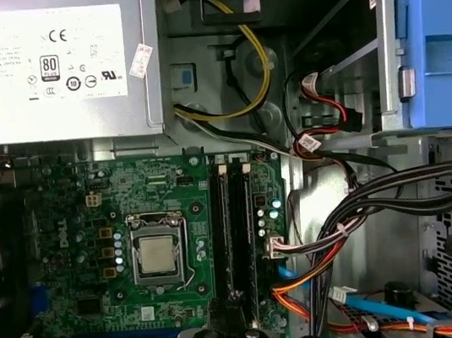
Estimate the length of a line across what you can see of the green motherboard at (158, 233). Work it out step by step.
Actual size ~ 16.1 cm
Edge pixels: (153, 158), (166, 329)
Size in the image = sqrt((166 - 153)**2 + (329 - 158)**2) = 171 px
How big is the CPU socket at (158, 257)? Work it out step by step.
Actual size ~ 6.5 cm
Edge pixels: (155, 213), (161, 285)
Size in the image = sqrt((161 - 155)**2 + (285 - 213)**2) = 72 px
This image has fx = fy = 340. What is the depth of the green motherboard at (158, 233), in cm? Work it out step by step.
Depth = focal length * actual size / size in the image = 340 * 16.1 / 171 = 32.0 cm
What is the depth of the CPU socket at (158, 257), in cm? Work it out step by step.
Depth = focal length * actual size / size in the image = 340 * 6.5 / 72 = 30.7 cm
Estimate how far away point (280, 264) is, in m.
0.299
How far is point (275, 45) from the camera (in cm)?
30.9
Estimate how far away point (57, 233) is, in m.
0.303
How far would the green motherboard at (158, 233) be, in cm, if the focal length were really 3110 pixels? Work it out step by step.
Depth = focal length * actual size / size in the image = 3110 * 16.1 / 171 = 292.8 cm
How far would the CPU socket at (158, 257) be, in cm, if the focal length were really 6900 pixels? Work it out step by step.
Depth = focal length * actual size / size in the image = 6900 * 6.5 / 72 = 622.9 cm
